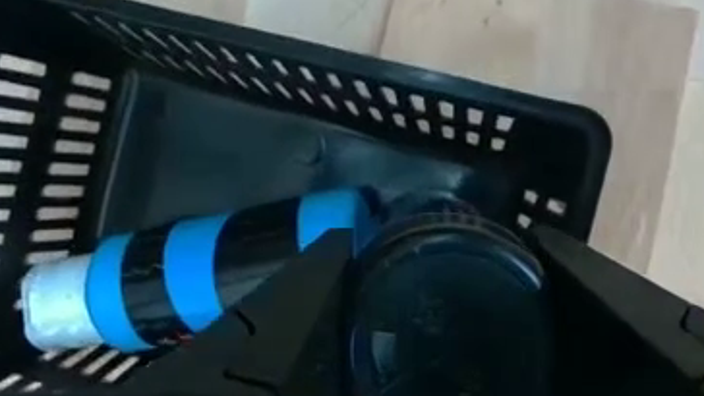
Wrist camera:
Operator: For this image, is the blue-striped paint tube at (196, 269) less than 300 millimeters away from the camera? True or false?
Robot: True.
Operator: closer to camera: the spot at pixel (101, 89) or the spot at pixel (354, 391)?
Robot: The spot at pixel (354, 391).
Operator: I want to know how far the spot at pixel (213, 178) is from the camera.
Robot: 201 millimeters.
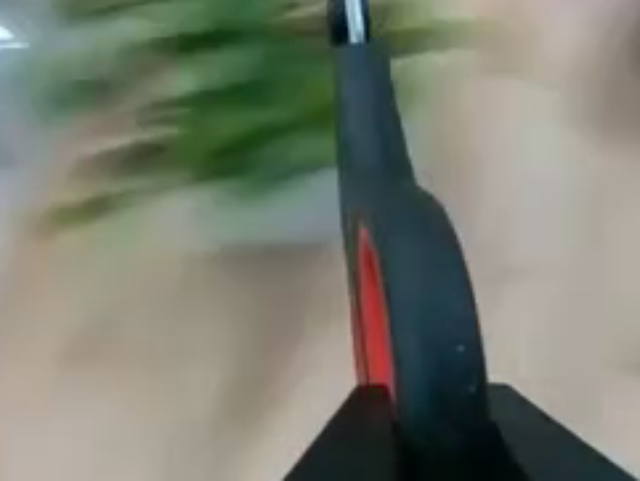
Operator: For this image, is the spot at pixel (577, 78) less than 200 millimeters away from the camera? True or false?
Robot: False.
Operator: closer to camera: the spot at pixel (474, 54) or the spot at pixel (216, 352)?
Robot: The spot at pixel (216, 352).
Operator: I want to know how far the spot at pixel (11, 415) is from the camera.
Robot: 329 millimeters.
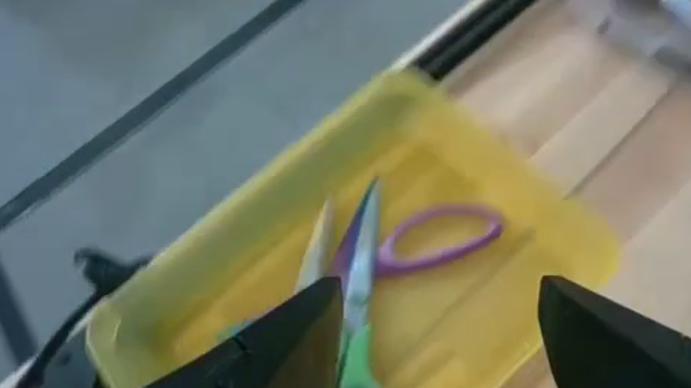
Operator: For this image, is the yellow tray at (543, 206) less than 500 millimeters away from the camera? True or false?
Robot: True.
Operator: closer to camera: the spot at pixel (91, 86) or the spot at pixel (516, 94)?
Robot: The spot at pixel (516, 94).
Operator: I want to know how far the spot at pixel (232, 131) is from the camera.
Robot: 1518 millimeters.
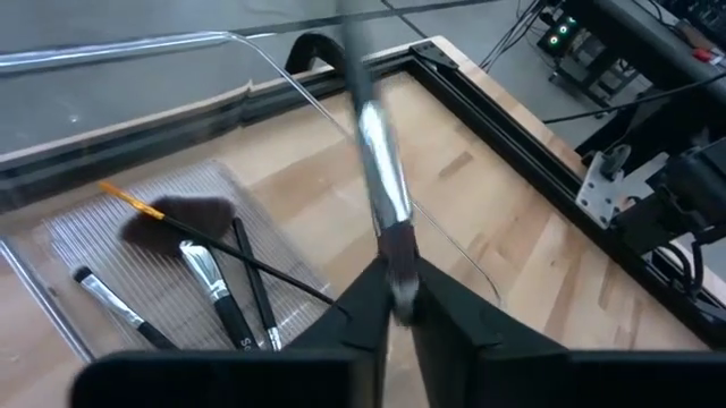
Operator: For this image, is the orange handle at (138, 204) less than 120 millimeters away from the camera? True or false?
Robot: False.
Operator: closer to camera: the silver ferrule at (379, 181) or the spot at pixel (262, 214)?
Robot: The silver ferrule at (379, 181).
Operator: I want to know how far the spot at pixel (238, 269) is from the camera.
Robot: 239 millimeters.
